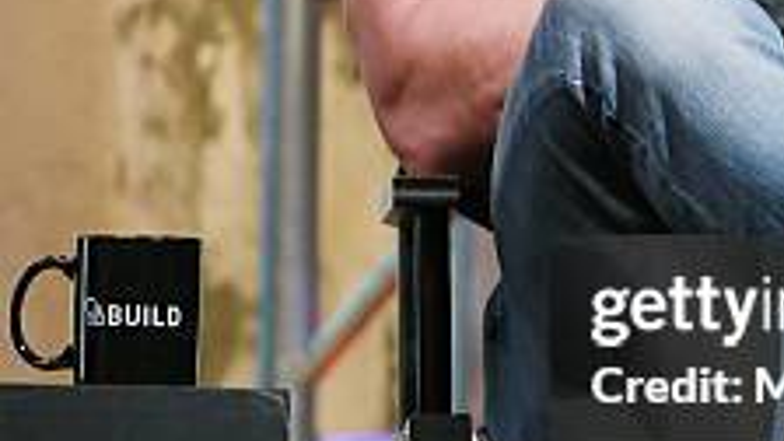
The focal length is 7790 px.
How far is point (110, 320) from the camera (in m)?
4.715
